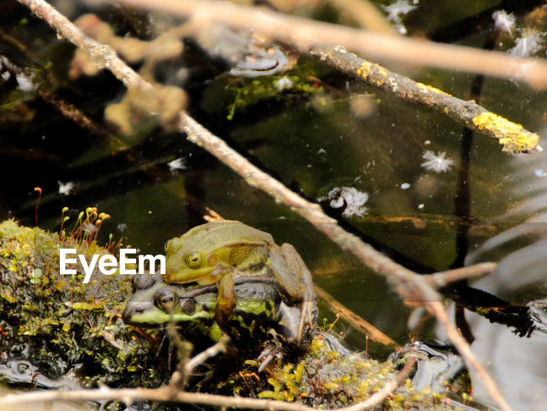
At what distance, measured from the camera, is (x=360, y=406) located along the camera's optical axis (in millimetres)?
2656

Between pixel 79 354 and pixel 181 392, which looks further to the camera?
pixel 79 354

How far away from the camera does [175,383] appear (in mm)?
2345

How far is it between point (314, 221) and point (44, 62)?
11.5ft

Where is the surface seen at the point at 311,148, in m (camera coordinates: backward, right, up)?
(-4.89, 0.26, 0.40)

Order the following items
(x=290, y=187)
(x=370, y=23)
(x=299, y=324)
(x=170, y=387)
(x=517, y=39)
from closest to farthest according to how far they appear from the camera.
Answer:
(x=370, y=23)
(x=170, y=387)
(x=299, y=324)
(x=290, y=187)
(x=517, y=39)

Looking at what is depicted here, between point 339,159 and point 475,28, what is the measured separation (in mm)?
1738

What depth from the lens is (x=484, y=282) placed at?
4.10 meters

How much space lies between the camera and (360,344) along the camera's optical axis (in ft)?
12.5

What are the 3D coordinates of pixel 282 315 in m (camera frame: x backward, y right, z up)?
(-3.43, 0.04, -0.56)

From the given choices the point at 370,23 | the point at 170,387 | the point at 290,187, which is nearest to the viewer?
the point at 370,23

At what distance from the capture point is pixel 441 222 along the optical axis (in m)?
4.44

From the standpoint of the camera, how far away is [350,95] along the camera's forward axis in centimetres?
519

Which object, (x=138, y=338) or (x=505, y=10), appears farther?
(x=505, y=10)

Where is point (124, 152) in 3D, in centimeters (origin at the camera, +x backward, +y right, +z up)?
(-481, -108, 38)

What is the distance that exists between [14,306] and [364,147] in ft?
8.59

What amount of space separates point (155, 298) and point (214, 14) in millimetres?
2033

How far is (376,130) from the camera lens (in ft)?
16.3

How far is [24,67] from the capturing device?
525 cm

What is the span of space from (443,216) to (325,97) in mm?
1321

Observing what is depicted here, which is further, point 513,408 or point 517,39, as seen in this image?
point 517,39

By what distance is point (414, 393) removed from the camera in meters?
3.23

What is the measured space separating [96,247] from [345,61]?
1952 millimetres
